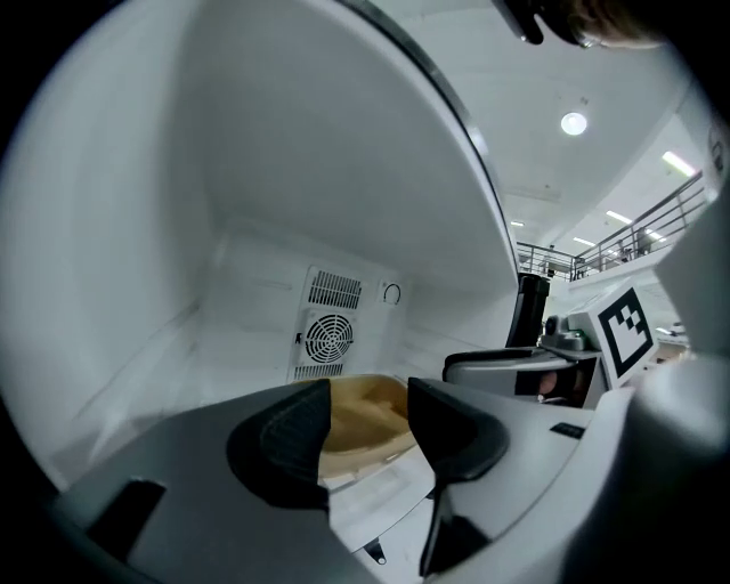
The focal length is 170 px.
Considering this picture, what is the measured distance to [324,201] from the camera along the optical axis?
11.1 cm

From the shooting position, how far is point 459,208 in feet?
0.279

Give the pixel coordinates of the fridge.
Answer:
(284, 204)

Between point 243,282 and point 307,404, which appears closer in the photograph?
point 307,404

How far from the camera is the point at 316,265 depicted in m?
0.235

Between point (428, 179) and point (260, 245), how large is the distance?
0.196 metres

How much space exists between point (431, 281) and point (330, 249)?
192 millimetres

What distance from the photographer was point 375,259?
0.258m

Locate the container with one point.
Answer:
(362, 431)

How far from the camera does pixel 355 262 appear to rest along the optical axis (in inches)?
10.68

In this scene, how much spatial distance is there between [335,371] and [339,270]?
0.570ft

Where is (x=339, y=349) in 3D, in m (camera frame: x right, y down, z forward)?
(-0.049, 0.088, 0.270)

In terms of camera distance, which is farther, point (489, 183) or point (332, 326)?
point (332, 326)

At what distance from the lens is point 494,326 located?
23.9cm

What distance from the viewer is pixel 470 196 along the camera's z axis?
7.2 cm

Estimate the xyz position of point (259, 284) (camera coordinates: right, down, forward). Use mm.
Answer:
(-135, -14, 191)

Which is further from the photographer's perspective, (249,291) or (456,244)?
(249,291)

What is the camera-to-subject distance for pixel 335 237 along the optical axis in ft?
0.634

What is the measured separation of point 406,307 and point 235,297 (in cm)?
30.7
